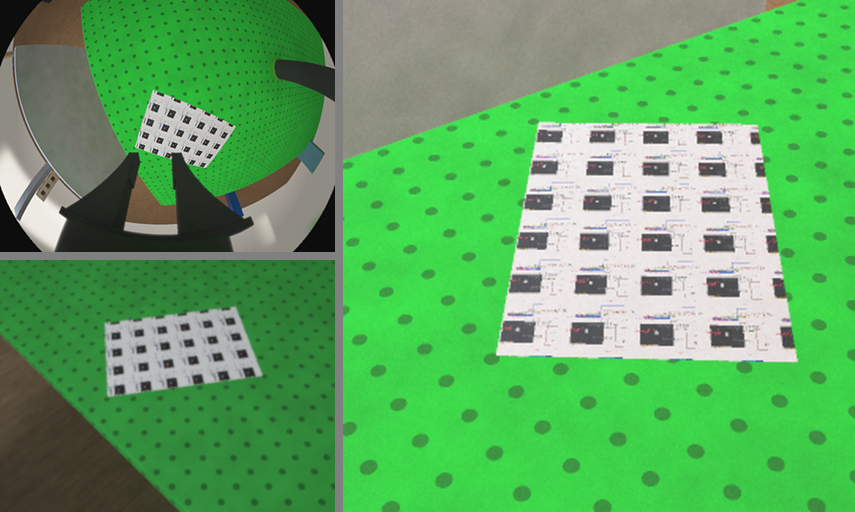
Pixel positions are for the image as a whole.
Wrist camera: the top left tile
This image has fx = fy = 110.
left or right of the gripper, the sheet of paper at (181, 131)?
right
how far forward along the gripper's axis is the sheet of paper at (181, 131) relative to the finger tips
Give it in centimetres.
Around 23.6 centimetres to go.
